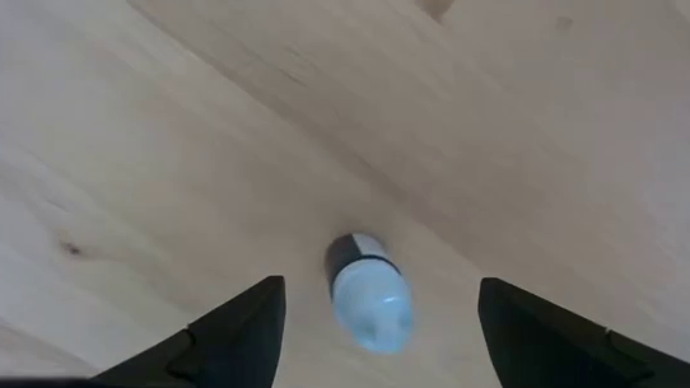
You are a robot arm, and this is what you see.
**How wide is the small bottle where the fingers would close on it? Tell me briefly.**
0.018 meters or so.

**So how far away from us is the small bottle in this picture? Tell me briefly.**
Depth: 0.090 meters.

